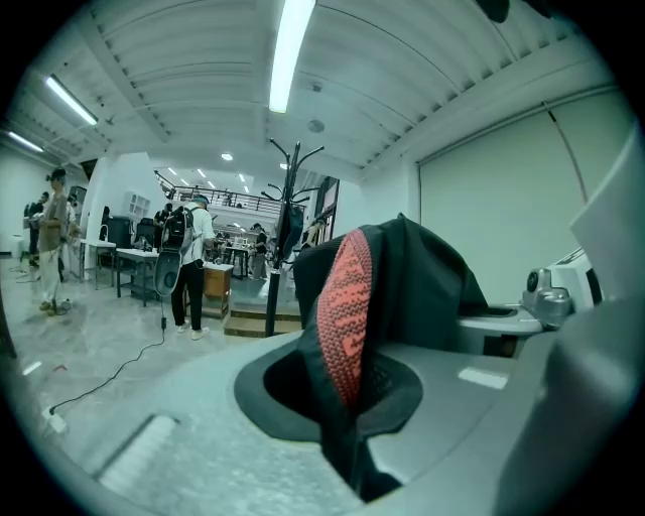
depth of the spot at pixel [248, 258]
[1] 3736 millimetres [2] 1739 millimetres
[1] 3736 millimetres

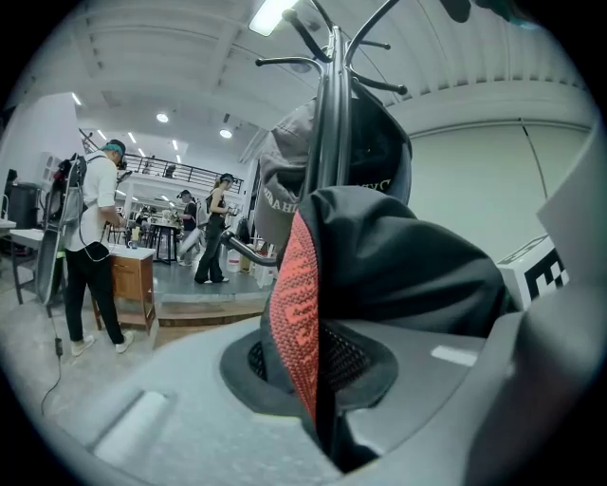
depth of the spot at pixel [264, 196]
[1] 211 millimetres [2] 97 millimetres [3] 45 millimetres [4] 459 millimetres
[1] 211 millimetres

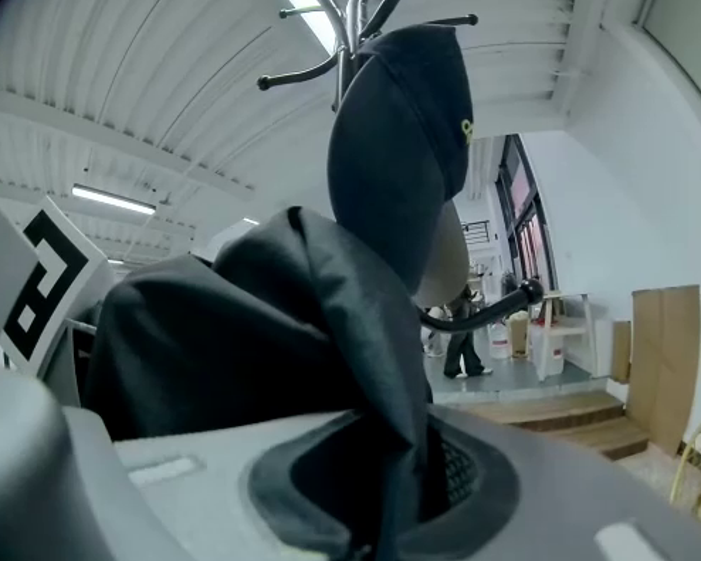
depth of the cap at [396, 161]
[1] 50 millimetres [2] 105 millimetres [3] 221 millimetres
[2] 105 millimetres

